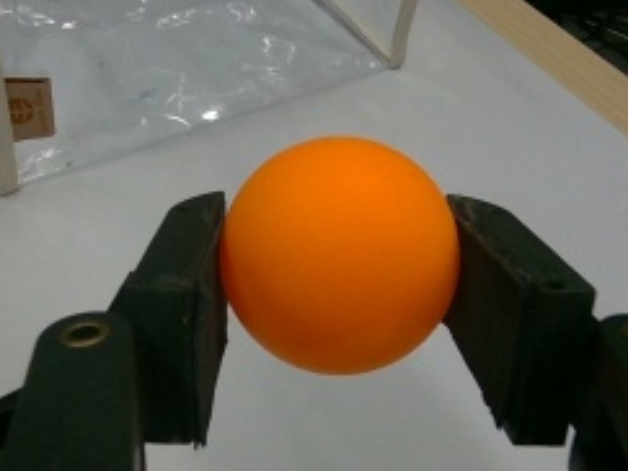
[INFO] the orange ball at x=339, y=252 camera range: 0.078 m
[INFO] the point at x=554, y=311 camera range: 0.072 m
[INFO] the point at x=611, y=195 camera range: 0.330 m
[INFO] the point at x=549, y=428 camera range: 0.079 m
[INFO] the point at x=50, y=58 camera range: 0.311 m
